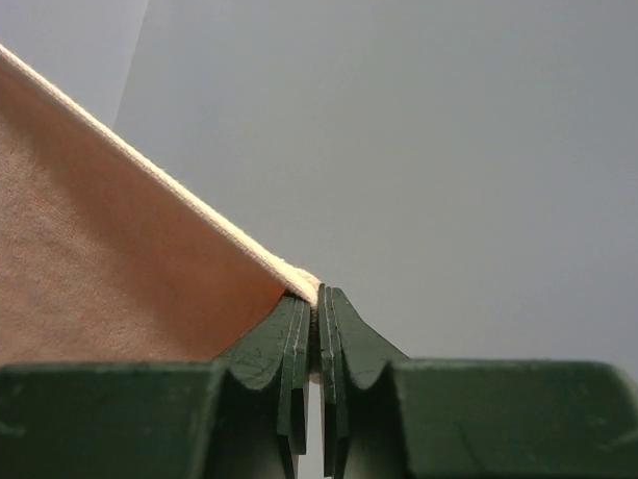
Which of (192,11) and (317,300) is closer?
(317,300)

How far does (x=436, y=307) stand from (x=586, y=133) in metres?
0.279

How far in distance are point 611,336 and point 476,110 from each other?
0.318 meters

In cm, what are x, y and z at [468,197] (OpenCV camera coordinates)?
(19.5, -5.5, 53.4)

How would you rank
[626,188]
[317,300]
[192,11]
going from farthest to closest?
[192,11] > [626,188] > [317,300]

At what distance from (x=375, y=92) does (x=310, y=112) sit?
0.102 m

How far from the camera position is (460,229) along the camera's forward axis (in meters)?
0.542

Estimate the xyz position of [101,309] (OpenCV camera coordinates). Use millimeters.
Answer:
(-99, 32, 184)

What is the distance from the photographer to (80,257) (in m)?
0.180

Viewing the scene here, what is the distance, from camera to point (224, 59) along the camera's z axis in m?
0.662

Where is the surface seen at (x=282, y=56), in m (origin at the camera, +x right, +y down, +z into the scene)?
(-0.056, -0.278, 0.620)

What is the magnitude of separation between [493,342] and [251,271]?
48.6 cm

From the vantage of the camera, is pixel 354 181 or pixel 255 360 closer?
pixel 255 360

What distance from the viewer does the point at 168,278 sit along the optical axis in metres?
0.170

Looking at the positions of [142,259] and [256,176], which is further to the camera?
[256,176]

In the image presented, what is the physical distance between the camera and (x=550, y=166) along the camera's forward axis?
492 mm

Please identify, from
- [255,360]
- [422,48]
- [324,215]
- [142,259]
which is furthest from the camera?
[324,215]

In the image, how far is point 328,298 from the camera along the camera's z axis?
0.405ft

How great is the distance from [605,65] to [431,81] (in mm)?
193

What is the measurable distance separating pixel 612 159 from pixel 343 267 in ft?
1.181

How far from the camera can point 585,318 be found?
49.4cm

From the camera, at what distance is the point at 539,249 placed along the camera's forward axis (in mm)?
507

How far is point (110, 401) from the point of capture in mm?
31
